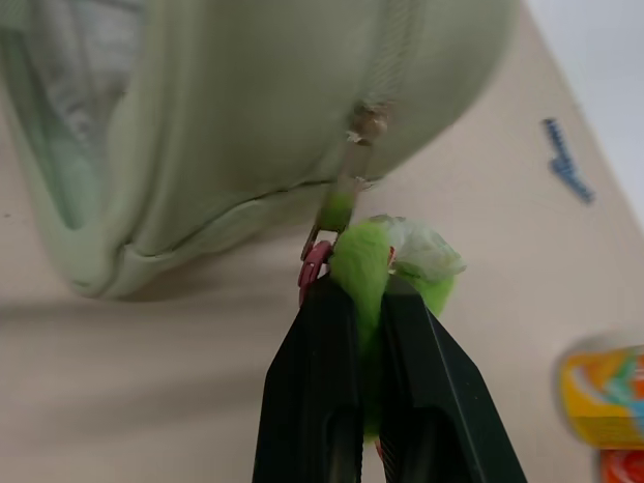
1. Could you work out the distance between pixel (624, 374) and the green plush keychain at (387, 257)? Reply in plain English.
Close to 259 mm.
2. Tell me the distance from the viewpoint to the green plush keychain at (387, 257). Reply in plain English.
Approximately 80 mm.
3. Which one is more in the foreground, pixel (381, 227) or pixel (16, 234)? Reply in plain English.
Going with pixel (381, 227).
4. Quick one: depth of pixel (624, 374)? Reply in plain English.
253 mm or so.
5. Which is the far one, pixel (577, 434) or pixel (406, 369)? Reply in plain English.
Pixel (577, 434) is the farther one.
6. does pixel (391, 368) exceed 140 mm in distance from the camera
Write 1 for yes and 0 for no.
0
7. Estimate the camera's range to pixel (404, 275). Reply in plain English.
Looks like 100 mm.
